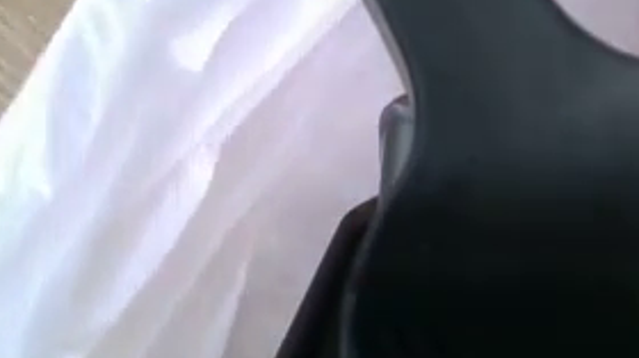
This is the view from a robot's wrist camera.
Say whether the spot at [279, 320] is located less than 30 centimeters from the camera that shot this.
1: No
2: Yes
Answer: 2
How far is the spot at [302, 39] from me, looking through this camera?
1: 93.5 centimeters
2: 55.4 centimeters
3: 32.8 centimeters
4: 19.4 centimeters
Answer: 4
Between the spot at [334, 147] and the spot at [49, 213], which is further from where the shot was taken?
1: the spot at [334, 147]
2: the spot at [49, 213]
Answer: 1
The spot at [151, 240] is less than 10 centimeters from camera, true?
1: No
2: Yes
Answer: 1
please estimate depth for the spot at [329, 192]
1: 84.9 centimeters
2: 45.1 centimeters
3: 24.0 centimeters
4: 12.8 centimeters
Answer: 3
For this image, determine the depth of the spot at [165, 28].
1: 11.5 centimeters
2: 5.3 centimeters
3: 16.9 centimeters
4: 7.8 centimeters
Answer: 3
